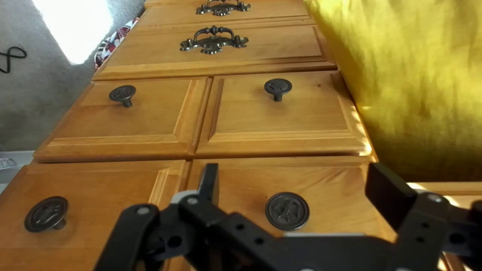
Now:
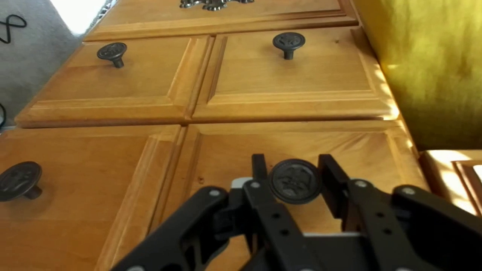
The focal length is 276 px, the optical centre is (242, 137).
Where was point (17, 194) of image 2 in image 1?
[49, 226]
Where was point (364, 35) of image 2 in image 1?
[342, 79]
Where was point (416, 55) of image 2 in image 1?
[384, 100]
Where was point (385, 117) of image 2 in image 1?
[360, 153]
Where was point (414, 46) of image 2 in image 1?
[382, 92]
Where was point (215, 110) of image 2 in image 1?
[216, 147]
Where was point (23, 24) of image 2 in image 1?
[23, 55]
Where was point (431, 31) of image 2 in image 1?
[395, 81]
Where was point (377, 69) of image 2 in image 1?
[353, 110]
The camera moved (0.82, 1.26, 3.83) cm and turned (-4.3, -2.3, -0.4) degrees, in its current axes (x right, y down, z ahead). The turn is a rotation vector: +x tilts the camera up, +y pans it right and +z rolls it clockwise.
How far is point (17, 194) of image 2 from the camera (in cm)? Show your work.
Same point in image 1: (49, 226)
Lens distortion: small
Corrected for the turn = (49, 226) rotated by (4.3, 2.3, 0.4) degrees = (68, 200)
Disparity in x = 68 - 17 = 51 px
Pixels from centre = 68 - 242 = -174 px
Depth = (focal length · move right - pixels from centre · move ahead) / disparity = (276 · 0.82 - (-174) · 3.83) / 51 = (226.32 - (-666.42)) / 51 = 892.74 / 51 = 17.5 cm
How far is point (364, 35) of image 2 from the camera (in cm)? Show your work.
Same point in image 1: (342, 79)
Lens distortion: small
Corrected for the turn = (342, 79) rotated by (4.3, 2.3, 0.4) degrees = (357, 57)
Disparity in y = 57 - 35 = 22 px
Pixels from centre = 57 - 137 = -80 px
Depth = (focal length · move down - pixels from centre · move ahead) / disparity = (276 · 1.26 - (-80) · 3.83) / 22 = (347.76 - (-306.4)) / 22 = 654.16 / 22 = 29.7 cm
